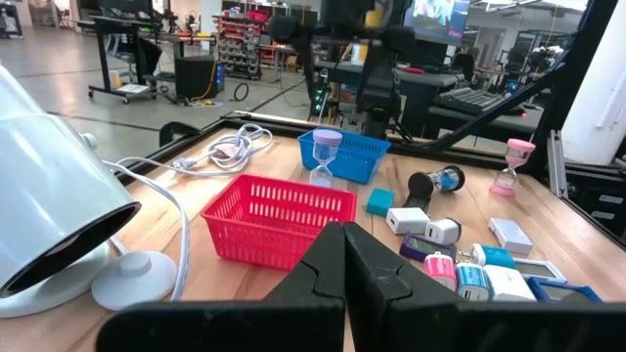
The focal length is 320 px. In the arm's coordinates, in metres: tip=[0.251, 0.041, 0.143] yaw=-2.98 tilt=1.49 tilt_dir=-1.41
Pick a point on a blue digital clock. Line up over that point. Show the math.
Blue digital clock: pixel (551, 291)
Spot straight below the gripper: below the image
Error right in the image ≈ 0.254 m
Error up in the image ≈ 0.161 m
Image right, in the arm's axes = (cos(yaw), sin(yaw)) = (cos(-2.98), sin(-2.98)) = (-0.987, -0.161)
Image up, in the arm's axes = (-sin(yaw), cos(yaw)) = (0.161, -0.987)
Move = error right × image right + error up × image up = 0.254 × (-0.987, -0.161) + 0.161 × (0.161, -0.987) = (-0.225, -0.200) m
Target = tip + move = (0.251, 0.041) + (-0.225, -0.200) = (0.026, -0.159) m
Distance to move = √((-0.225)² + (-0.200)²) = 0.301 m
Lined up to begin with (within 0.02 m)? 0.301 ≥ 0.02, so no
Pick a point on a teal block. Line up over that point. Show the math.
Teal block: pixel (381, 198)
Spot straight below the gripper: below the image
Error right in the image ≈ 0.103 m
Error up in the image ≈ 0.334 m
Image right, in the arm's axes = (cos(yaw), sin(yaw)) = (cos(-2.98), sin(-2.98)) = (-0.987, -0.161)
Image up, in the arm's axes = (-sin(yaw), cos(yaw)) = (0.161, -0.987)
Move = error right × image right + error up × image up = 0.103 × (-0.987, -0.161) + 0.334 × (0.161, -0.987) = (-0.048, -0.346) m
Target = tip + move = (0.251, 0.041) + (-0.048, -0.346) = (0.203, -0.305) m
Distance to move = √((-0.048)² + (-0.346)²) = 0.349 m
Lined up to begin with (within 0.02 m)? 0.349 ≥ 0.02, so no
